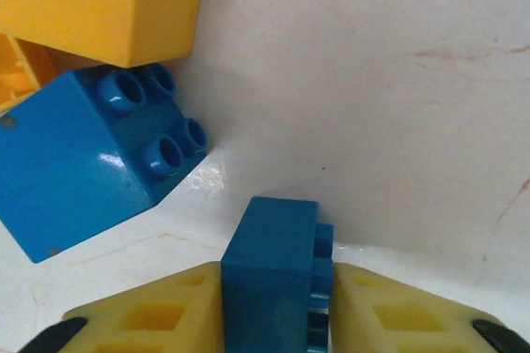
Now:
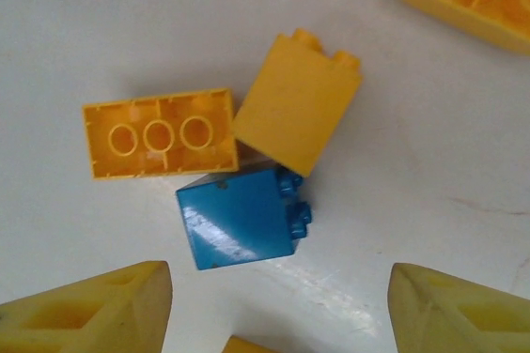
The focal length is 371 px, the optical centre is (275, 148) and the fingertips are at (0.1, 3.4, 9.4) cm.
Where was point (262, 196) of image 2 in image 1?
[73, 122]
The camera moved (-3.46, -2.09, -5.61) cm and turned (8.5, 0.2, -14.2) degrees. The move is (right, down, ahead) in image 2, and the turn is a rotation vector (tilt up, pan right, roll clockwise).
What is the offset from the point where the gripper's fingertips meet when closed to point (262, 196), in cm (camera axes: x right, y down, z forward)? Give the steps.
Same point in image 1: (73, 122)
Lens distortion: small
Corrected for the turn = (73, 122) rotated by (-8.5, -0.2, 14.2) degrees = (79, 128)
Parallax in x = 79 - 262 = -183 px
Pixels from centre = 79 - 275 = -196 px
Depth = (focal length × move right - pixels from centre × move ahead) / parallax = (371 × (-3.46) - (-196) × (-5.61)) / (-183) = (-1283.66 - 1099.56) / (-183) = -2383.22 / (-183) = 13.0 cm
Right of the camera = (x - centre x) × depth / focal length = (262 - 275) × 13.0 / 371 = -0.5 cm
Down from the camera = (y - centre y) × depth / focal length = (196 - 148) × 13.0 / 371 = 1.7 cm
Offset = (right, down, depth) - fingertips = (-0.5, 1.7, 13.0) - (0.1, 3.4, 9.4) = (-0.6, -1.7, 3.6) cm
Would closing now pinch that exact spot? no
